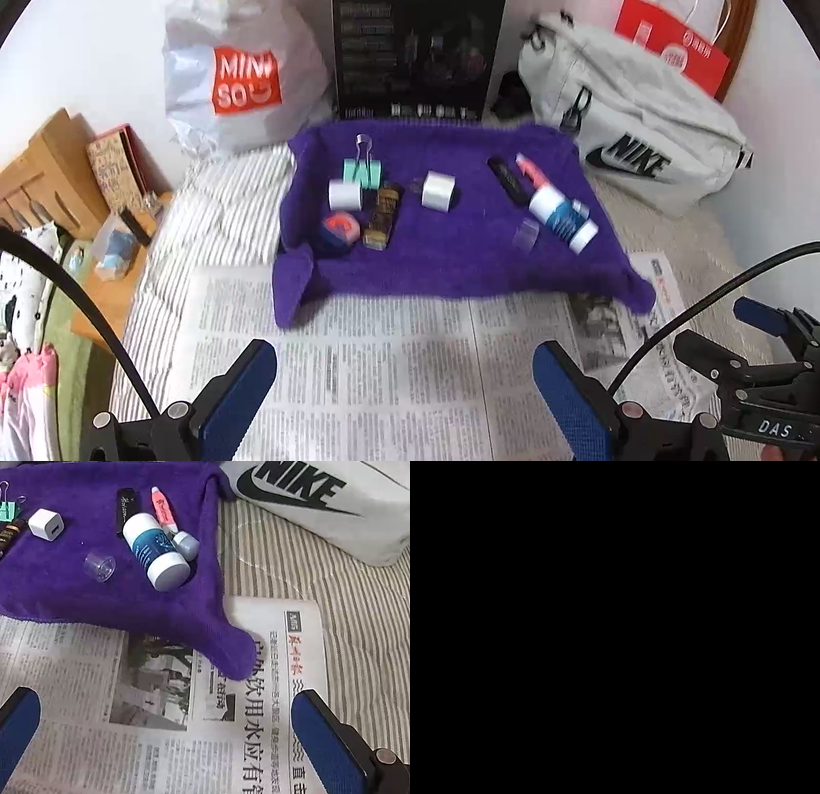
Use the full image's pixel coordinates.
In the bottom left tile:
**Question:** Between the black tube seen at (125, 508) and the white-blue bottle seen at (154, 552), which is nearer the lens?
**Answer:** The white-blue bottle, by the look of it.

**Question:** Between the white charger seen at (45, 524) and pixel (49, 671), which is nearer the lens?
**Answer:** Pixel (49, 671), by the look of it.

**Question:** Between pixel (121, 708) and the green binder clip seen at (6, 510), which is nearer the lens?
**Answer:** Pixel (121, 708), by the look of it.

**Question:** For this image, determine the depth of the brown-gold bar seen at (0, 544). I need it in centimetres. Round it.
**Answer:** 27 cm, roughly.

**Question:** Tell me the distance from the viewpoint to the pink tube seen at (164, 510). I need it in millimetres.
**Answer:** Around 307 mm.

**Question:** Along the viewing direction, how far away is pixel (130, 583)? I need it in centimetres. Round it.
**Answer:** 27 cm from the camera.

